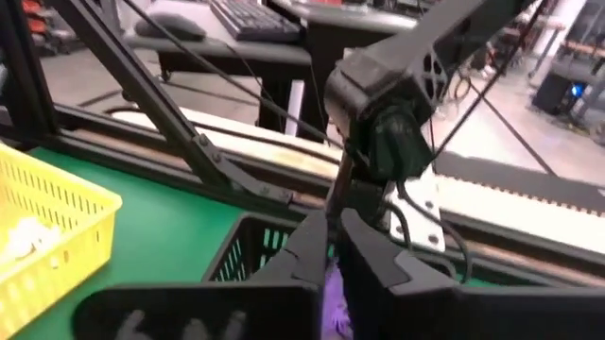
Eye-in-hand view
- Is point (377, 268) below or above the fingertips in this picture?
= below
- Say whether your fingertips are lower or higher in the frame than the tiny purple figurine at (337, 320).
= higher
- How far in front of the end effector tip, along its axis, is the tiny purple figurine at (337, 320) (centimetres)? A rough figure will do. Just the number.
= 7
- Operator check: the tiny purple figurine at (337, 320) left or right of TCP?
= right
